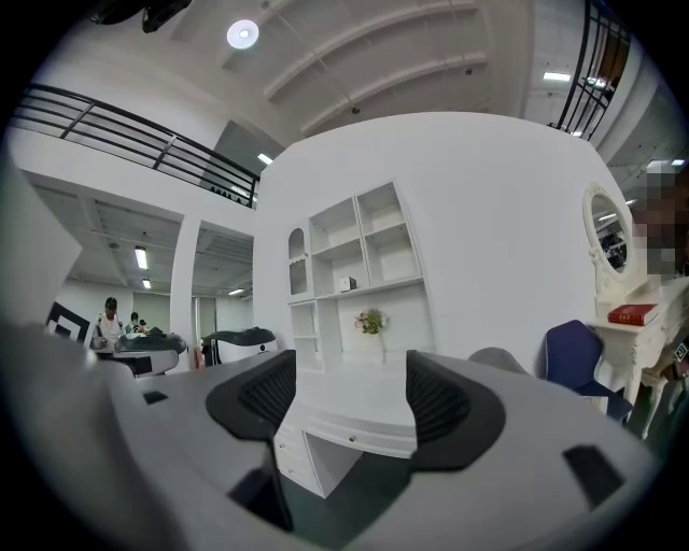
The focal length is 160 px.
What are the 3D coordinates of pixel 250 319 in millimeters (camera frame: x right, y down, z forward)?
(-4095, 1883, 6226)

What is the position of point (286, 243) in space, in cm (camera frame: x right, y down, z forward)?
(-49.9, -26.1, 130.3)

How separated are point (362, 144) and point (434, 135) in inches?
27.11

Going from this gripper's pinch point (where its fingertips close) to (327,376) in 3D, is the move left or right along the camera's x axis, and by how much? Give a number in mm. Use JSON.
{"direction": "left", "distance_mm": 111}

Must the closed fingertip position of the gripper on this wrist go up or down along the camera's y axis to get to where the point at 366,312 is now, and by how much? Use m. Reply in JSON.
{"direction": "down", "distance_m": 0.175}

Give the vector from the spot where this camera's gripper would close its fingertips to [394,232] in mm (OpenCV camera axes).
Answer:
(299, -308, 844)

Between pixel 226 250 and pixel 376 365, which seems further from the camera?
pixel 226 250

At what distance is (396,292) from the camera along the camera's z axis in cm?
105.3

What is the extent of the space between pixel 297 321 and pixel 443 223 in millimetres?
1261

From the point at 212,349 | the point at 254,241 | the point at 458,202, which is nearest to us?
the point at 458,202

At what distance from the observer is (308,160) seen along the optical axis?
69.36 inches

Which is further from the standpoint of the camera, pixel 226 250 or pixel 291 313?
pixel 226 250

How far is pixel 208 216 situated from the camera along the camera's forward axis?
5.250 feet

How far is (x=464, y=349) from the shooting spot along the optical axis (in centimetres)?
78.2

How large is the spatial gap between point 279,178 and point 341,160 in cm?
112.4

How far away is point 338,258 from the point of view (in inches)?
50.71

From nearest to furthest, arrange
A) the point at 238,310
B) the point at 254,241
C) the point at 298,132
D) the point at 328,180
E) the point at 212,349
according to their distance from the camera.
the point at 212,349 < the point at 328,180 < the point at 254,241 < the point at 298,132 < the point at 238,310

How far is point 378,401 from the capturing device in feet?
1.812

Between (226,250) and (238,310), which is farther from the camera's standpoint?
(238,310)

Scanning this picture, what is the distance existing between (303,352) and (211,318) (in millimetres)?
7601

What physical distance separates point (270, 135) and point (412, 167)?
372.8 cm

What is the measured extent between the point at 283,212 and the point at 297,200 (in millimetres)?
251

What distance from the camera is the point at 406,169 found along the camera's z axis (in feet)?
3.610

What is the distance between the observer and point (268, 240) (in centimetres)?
191.5

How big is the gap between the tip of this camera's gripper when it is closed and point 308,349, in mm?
1315

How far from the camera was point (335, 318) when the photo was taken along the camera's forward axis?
1.220 m

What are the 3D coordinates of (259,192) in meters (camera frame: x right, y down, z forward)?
(-1.421, -1.363, 2.325)
